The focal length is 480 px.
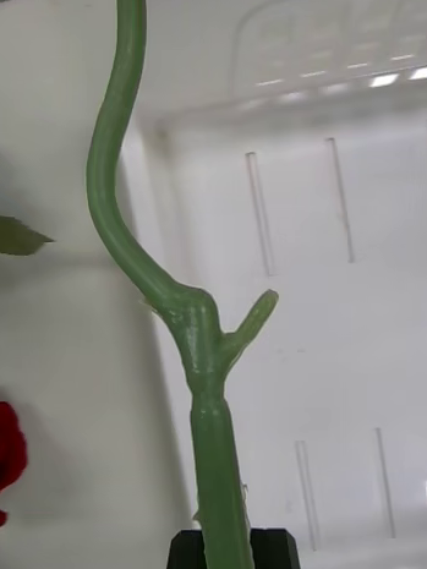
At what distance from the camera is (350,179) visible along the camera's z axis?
0.281 meters

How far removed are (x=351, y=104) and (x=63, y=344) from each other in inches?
8.92

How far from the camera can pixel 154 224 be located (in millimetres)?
261

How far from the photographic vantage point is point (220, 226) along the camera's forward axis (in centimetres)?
28.7

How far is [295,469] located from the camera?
291mm

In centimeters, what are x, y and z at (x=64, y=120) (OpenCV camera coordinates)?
(-9.1, -10.0, 29.8)

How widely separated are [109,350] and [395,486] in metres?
0.197

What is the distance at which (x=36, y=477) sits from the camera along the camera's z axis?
12.21 inches

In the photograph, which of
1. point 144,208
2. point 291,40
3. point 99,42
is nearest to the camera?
point 291,40

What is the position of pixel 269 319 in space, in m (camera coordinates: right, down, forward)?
(0.034, 0.021, 0.287)

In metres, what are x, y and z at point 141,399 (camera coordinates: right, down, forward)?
(-0.046, 0.073, 0.304)

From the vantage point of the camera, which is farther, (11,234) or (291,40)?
(11,234)

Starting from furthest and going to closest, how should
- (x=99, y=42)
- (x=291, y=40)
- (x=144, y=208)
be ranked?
(x=99, y=42) > (x=144, y=208) > (x=291, y=40)

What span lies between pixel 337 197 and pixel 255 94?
0.245 feet

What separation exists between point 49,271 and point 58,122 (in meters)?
0.091

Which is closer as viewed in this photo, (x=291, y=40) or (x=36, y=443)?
(x=291, y=40)

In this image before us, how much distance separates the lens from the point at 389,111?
0.278 m

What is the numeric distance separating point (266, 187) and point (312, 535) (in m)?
0.216

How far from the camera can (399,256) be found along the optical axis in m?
0.281

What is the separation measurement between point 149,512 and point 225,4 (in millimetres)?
287

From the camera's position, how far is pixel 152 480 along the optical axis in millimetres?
306

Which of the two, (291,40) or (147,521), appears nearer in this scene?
(291,40)

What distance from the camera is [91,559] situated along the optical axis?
1.020 ft
